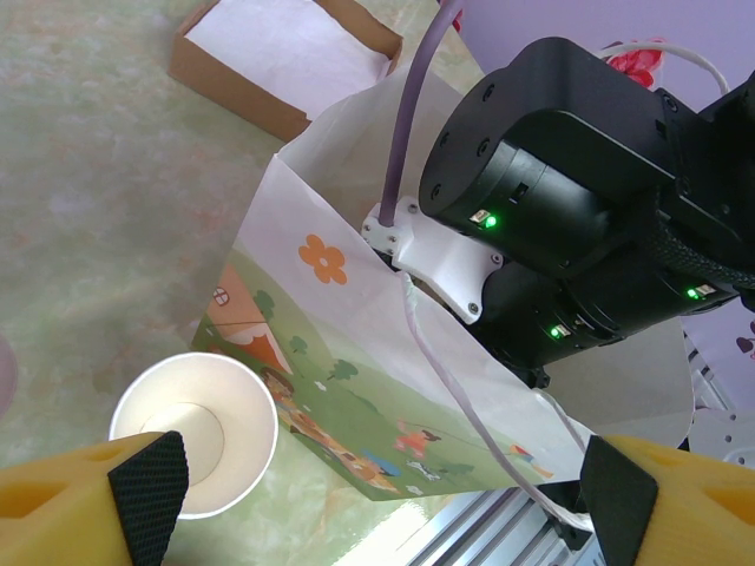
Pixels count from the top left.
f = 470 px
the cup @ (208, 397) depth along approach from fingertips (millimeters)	182
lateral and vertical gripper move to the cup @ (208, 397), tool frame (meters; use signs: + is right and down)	[-0.13, 0.17]
